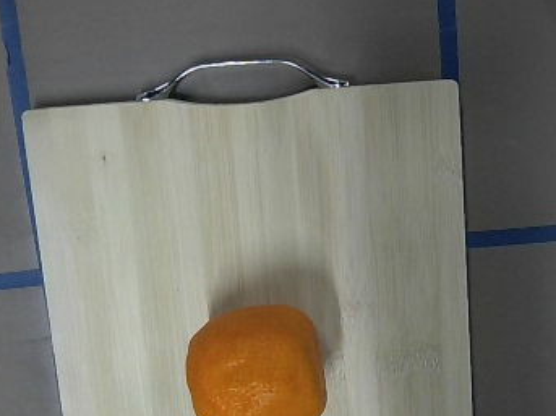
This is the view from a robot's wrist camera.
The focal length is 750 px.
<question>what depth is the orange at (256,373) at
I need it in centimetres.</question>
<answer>37.2 centimetres</answer>
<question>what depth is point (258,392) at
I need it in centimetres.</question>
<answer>37.1 centimetres</answer>
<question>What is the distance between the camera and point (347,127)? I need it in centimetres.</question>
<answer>41.7 centimetres</answer>
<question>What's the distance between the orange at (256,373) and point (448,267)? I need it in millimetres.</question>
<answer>130 millimetres</answer>
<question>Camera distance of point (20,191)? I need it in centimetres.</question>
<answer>44.3 centimetres</answer>
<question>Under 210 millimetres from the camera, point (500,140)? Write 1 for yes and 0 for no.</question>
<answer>0</answer>
